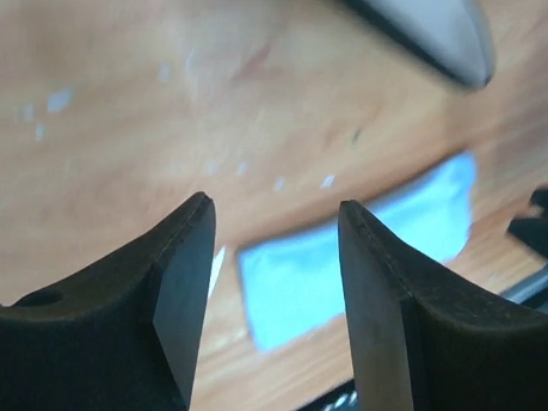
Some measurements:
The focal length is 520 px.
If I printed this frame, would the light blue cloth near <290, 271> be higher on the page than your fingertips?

no

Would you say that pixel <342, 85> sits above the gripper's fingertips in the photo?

yes

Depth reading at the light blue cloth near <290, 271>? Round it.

10 inches

